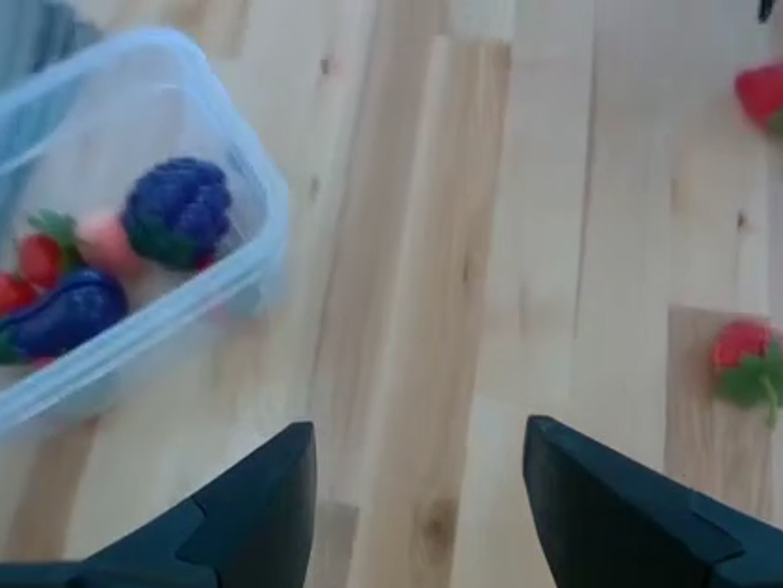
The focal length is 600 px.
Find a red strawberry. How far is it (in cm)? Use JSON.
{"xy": [754, 354], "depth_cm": 24.9}
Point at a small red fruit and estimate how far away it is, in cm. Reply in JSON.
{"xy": [6, 291], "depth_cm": 28.7}
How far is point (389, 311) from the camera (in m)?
0.296
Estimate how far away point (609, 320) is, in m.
0.287
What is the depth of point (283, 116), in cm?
33.3
